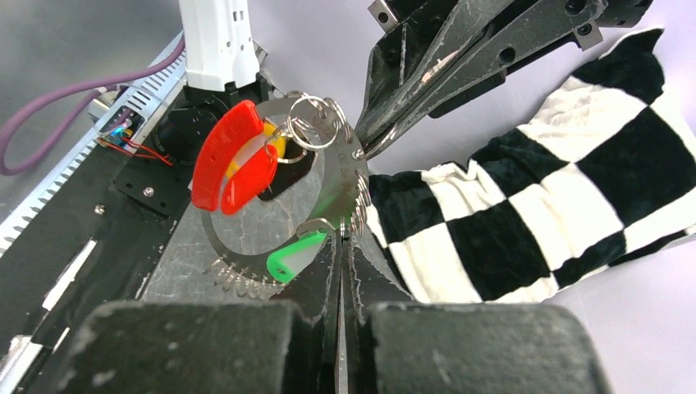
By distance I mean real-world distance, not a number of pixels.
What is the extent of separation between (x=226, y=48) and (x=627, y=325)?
0.817 m

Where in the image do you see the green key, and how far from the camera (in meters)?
(291, 258), 0.163 meters

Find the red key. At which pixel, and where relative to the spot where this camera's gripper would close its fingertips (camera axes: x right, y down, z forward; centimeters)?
[250,182], offset (-4.3, -2.4, 1.5)

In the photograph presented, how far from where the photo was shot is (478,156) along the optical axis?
27.25 inches

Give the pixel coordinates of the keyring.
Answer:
(215,240)

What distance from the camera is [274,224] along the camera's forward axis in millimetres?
170

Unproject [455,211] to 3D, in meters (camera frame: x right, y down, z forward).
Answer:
(0.203, 0.024, 0.658)

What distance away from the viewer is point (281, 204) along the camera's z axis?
0.169 metres

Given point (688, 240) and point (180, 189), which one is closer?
point (180, 189)

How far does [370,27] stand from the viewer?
0.619m

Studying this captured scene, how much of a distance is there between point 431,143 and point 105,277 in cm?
66.1

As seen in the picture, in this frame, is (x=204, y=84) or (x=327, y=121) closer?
(x=327, y=121)

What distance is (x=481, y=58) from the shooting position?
16.1 cm

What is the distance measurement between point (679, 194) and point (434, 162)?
1.431 feet

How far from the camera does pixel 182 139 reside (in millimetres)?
404

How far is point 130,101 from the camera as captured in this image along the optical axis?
43.8 centimetres

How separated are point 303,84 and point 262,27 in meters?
0.128

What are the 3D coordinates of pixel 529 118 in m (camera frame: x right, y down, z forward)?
(0.378, -0.164, 0.728)

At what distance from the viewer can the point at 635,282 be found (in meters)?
0.687

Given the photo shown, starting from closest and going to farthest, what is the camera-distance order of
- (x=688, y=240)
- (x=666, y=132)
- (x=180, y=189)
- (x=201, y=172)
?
1. (x=201, y=172)
2. (x=180, y=189)
3. (x=666, y=132)
4. (x=688, y=240)
